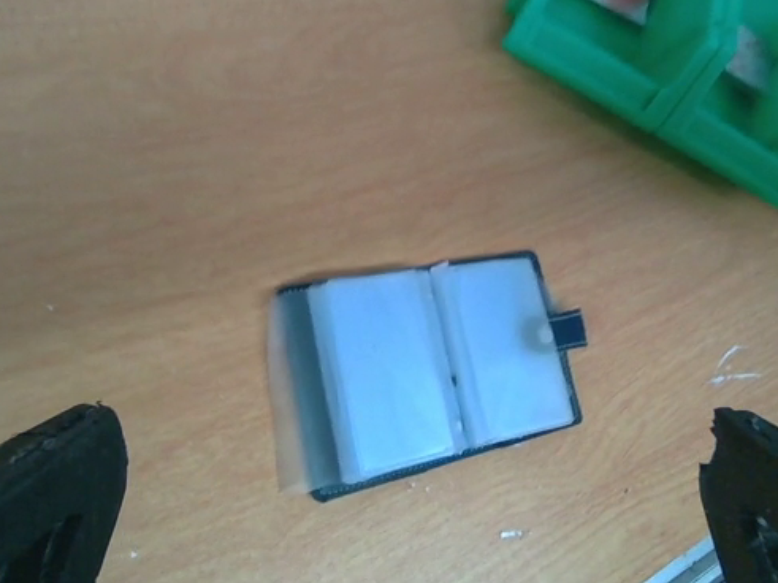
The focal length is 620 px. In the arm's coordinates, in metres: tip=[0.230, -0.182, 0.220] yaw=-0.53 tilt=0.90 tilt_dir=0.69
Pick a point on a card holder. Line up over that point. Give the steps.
Card holder: pixel (408, 371)
Going straight down, the gripper lands at: (226, 455)
Gap right in the image ≈ 0.082 m
Gap up in the image ≈ 0.041 m
Image right, in the arm's axes = (cos(yaw), sin(yaw)) = (cos(-0.53), sin(-0.53)) = (0.863, -0.506)
Image up, in the arm's axes = (-sin(yaw), cos(yaw)) = (0.506, 0.863)
Move = gap right × image right + gap up × image up = 0.082 × (0.863, -0.506) + 0.041 × (0.506, 0.863) = (0.092, -0.006) m
New position = tip + move = (0.230, -0.182) + (0.092, -0.006) = (0.322, -0.188) m
Length of the move = √(0.092² + (-0.006)²) = 0.092 m
Lined up to begin with (within 0.02 m)? 0.092 ≥ 0.02, so no
